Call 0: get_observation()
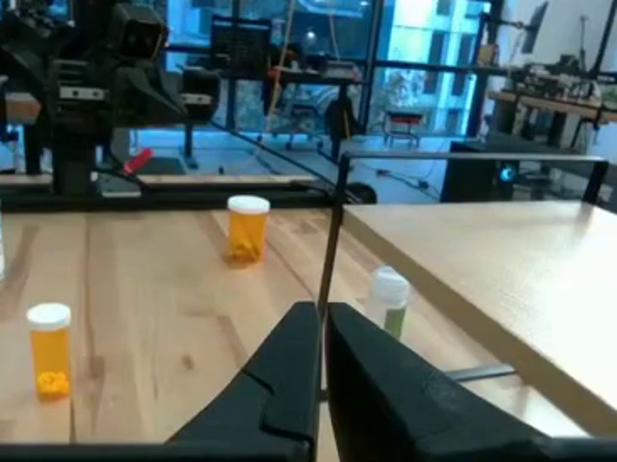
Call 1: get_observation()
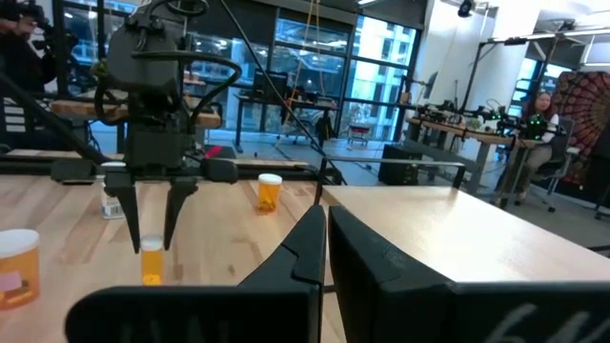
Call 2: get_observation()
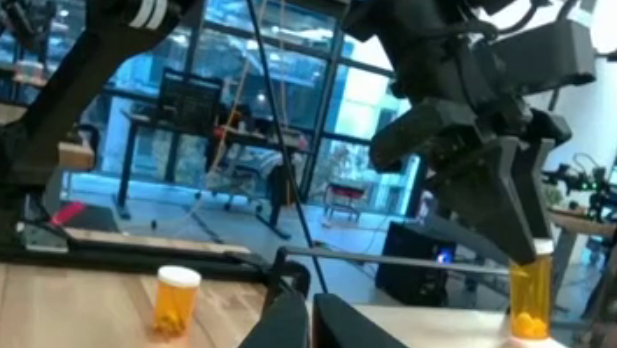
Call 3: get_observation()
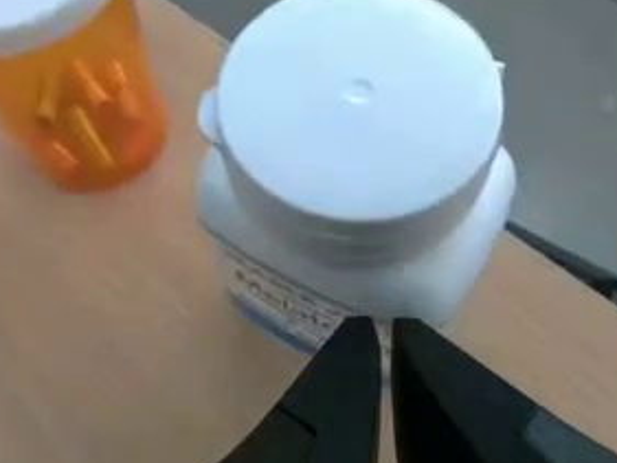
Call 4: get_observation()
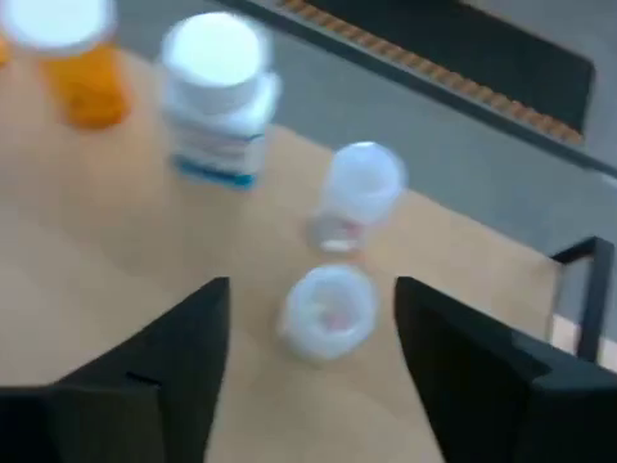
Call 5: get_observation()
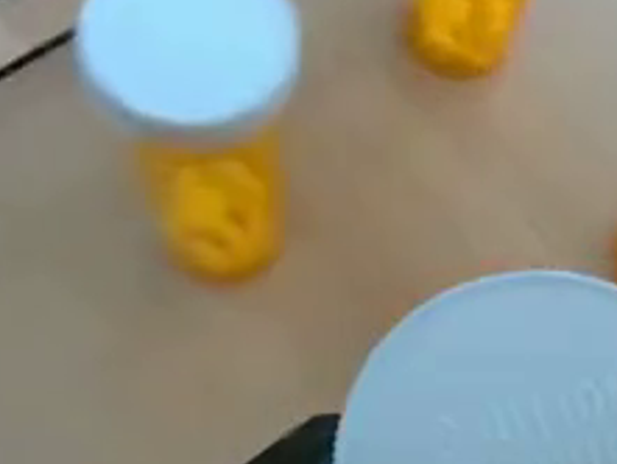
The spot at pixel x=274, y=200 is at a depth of 16 cm.
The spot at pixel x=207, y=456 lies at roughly 16 cm from the camera.
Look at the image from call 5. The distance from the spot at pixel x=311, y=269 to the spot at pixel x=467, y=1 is 6 cm.
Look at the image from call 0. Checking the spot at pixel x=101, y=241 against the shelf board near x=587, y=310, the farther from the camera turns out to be the spot at pixel x=101, y=241.
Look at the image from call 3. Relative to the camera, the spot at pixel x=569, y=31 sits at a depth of 145 cm.
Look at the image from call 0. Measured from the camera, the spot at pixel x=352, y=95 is 442 cm away.
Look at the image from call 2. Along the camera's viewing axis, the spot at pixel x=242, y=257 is 88 cm out.
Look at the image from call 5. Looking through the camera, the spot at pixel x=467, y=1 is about 17 cm away.
